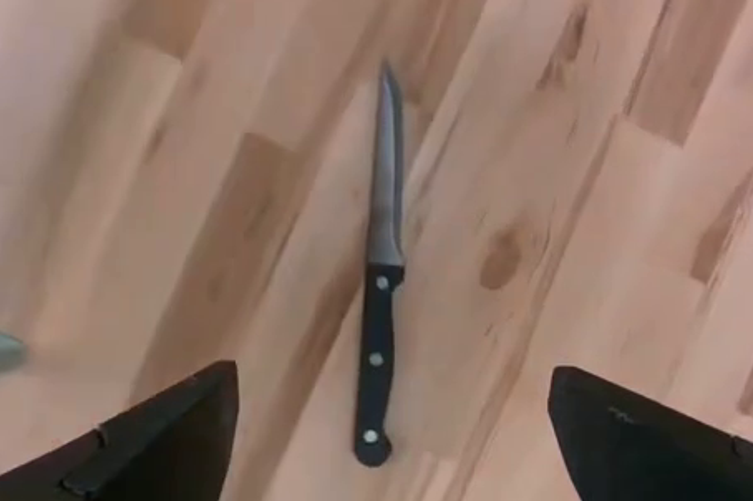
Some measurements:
Are the gripper and the knife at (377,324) aligned to within 3 centimeters? -> No
Tell me the distance from the camera to the knife. Answer in a sentence. -> Measured from the camera, the knife is 27.7 centimeters away.
